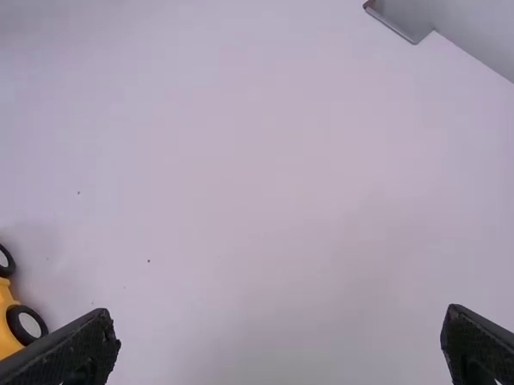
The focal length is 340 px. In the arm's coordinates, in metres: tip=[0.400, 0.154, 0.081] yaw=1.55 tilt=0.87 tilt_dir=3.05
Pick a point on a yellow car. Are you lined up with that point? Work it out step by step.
Yellow car: at (21, 325)
Where the gripper would land if it went straight down: (264, 339)
Offset right in the picture ≈ -0.129 m
Offset up in the picture ≈ 0.007 m
Picture right, in the arm's axes = (cos(yaw), sin(yaw)) = (cos(1.55), sin(1.55)) = (0.021, 1.000)
Picture up, in the arm's axes = (-sin(yaw), cos(yaw)) = (-1.000, 0.021)
Move = offset right · picture right + offset up · picture up = -0.129 · (0.021, 1.000) + 0.007 · (-1.000, 0.021) = (-0.010, -0.129) m
Goal = tip + move = (0.400, 0.154) + (-0.010, -0.129) = (0.390, 0.025) m
Distance to move = √((-0.010)² + (-0.129)²) = 0.129 m
Lined up (within 0.02 m)? 0.129 ≥ 0.02, so no
